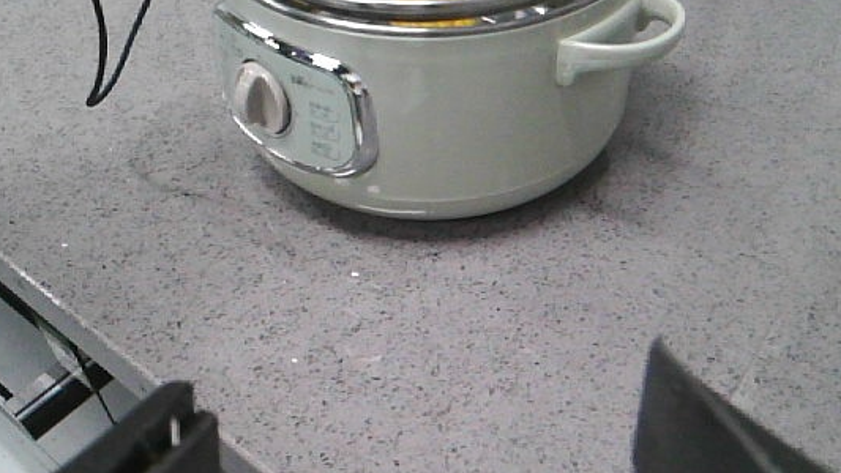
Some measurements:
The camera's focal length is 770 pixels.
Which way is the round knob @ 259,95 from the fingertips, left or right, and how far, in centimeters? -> left 8.0 centimeters
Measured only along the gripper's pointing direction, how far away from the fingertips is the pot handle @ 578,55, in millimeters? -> 272 millimeters
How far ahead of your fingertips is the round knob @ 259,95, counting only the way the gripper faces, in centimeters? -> 29.2 centimeters
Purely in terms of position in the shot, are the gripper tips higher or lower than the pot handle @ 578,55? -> lower
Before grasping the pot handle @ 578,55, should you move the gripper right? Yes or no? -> yes
